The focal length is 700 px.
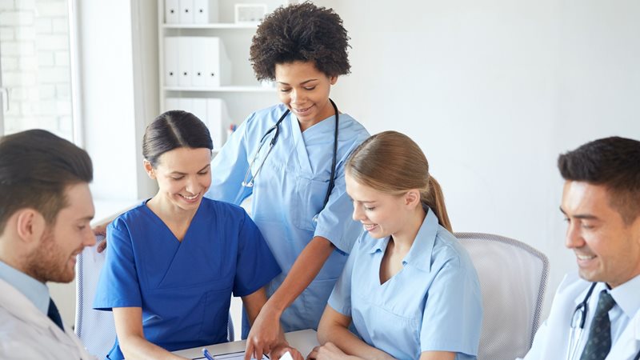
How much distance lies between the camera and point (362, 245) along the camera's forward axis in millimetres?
1742

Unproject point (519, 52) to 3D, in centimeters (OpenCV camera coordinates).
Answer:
(104, -67, 364)

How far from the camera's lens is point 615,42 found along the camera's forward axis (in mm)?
3527

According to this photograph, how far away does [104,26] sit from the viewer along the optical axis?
3553 mm

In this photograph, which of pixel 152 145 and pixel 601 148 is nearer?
pixel 601 148

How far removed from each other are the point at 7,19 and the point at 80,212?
7.41 ft

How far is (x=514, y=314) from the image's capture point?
1696mm

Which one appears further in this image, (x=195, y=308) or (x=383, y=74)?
(x=383, y=74)

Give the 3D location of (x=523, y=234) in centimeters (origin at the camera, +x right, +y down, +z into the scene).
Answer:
(110, 29, 375)

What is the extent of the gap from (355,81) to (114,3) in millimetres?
1334

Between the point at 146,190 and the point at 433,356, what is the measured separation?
2637 millimetres

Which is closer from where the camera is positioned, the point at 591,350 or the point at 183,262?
the point at 591,350

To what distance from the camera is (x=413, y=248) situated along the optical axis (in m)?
1.59

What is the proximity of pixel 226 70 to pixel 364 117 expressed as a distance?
0.80 m

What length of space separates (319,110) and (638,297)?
955 millimetres

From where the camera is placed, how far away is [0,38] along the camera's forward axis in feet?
9.84

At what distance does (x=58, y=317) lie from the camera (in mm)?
1255

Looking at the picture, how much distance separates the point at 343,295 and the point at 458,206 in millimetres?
2218

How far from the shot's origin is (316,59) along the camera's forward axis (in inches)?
71.5

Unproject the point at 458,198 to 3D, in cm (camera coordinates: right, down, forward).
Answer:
(76, 10, 383)

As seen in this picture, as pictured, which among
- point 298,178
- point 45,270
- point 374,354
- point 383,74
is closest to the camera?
point 45,270

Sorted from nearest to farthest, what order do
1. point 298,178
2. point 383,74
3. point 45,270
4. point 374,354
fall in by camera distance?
point 45,270, point 374,354, point 298,178, point 383,74

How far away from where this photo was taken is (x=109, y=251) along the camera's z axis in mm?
1687
